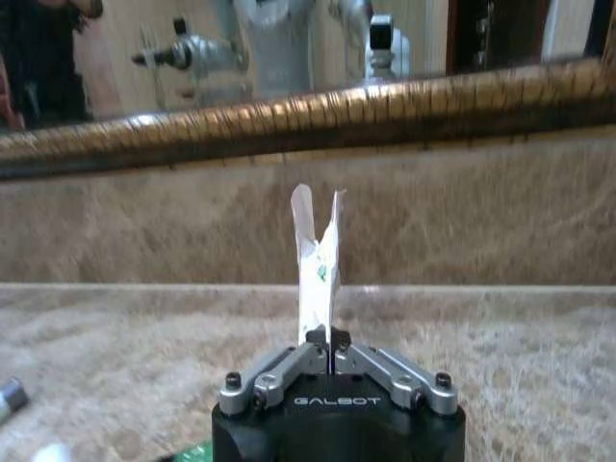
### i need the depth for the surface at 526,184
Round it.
12 in

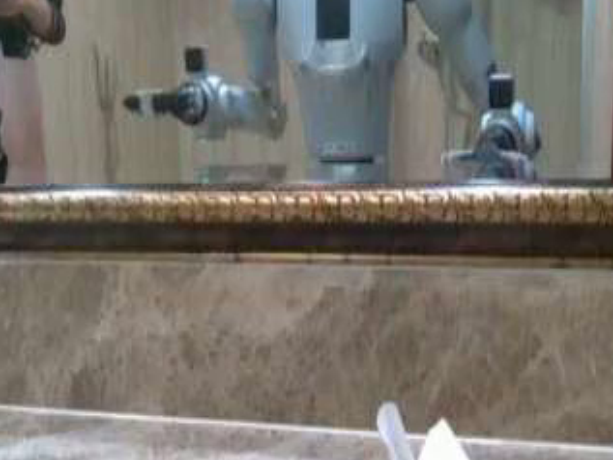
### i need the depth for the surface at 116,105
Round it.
106 in

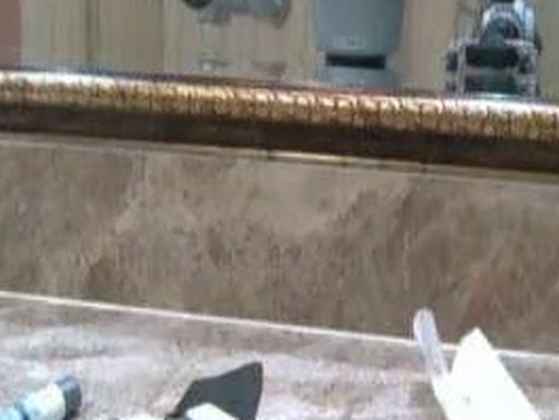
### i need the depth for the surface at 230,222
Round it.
27 in

